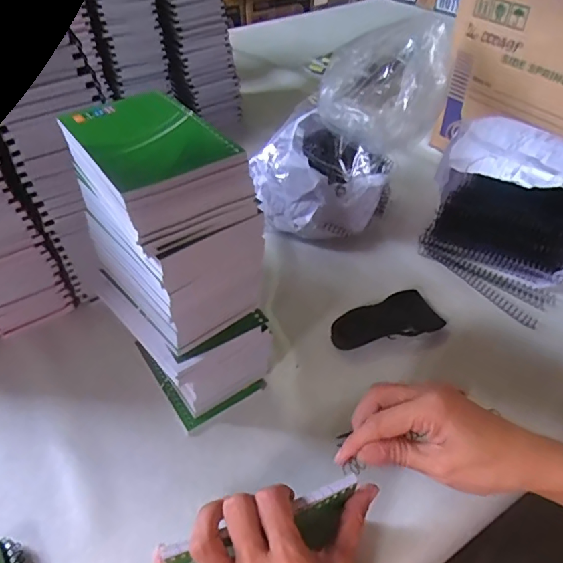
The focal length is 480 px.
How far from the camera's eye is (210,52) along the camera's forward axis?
0.78m

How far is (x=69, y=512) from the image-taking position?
1.253 ft

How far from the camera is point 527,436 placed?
305 millimetres

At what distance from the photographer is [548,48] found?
554 millimetres

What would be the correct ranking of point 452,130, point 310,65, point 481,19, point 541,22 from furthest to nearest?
point 310,65, point 452,130, point 481,19, point 541,22

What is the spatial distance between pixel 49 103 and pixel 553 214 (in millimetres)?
516

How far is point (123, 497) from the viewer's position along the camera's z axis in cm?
39.0

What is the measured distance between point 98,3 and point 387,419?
0.69 meters

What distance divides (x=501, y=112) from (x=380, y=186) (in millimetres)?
220

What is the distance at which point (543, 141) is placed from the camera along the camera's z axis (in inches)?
21.42

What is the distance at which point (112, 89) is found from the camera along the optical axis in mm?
750

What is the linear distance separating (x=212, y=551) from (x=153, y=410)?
0.19m

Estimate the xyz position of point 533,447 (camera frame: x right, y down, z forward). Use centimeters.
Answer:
(15.7, 10.4, 29.7)

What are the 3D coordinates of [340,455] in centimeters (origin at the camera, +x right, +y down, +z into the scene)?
(4.1, 12.0, 33.0)

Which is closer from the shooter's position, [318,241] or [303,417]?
[303,417]

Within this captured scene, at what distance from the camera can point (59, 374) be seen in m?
0.48

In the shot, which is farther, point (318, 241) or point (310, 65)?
point (310, 65)

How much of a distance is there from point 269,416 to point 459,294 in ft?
0.85

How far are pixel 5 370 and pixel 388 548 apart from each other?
399mm

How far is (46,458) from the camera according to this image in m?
0.42

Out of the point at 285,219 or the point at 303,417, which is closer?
the point at 303,417

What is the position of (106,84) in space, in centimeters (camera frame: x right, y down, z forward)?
(-27.2, -30.6, 73.8)

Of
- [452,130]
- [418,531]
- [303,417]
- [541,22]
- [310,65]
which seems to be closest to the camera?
[418,531]
